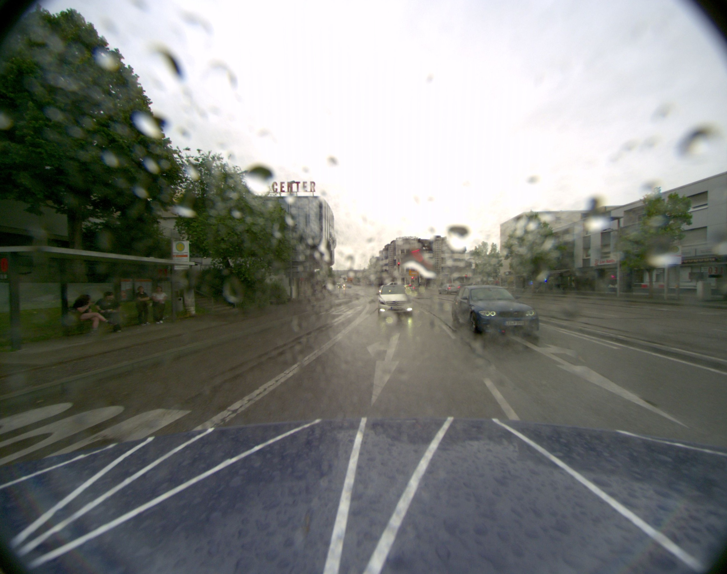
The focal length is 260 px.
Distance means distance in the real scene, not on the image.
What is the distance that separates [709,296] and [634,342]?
2327 cm

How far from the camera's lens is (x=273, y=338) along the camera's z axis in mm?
8582

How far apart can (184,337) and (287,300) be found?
14.4m

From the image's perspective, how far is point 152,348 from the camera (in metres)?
7.07

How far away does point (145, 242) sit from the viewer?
17.5m

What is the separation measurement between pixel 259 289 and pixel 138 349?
37.5ft

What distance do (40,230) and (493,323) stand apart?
25026mm

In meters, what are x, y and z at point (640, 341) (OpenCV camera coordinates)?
(7.24, 1.37, 6.71)

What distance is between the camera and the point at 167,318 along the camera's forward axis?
11.2 m

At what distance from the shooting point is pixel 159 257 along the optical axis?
1827 centimetres

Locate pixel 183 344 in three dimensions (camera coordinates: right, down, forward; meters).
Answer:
(-5.20, 1.55, 7.30)

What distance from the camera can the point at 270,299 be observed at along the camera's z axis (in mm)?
21886

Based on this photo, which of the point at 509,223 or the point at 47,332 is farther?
the point at 509,223

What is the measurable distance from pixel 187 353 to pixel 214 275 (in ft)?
39.0

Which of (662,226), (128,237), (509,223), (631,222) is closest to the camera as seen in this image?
(128,237)

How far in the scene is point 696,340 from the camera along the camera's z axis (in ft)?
22.2

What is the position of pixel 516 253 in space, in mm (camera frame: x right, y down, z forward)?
(20367, -4945, 34398)

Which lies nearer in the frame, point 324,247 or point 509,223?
point 324,247

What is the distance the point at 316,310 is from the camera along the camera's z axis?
15.8 metres

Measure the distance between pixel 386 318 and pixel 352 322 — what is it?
2.08m

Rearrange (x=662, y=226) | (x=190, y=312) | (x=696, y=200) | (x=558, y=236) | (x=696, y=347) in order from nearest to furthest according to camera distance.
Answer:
(x=696, y=347), (x=190, y=312), (x=662, y=226), (x=696, y=200), (x=558, y=236)

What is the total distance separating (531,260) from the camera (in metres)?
33.1

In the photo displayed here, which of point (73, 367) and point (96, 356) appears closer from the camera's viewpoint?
point (73, 367)
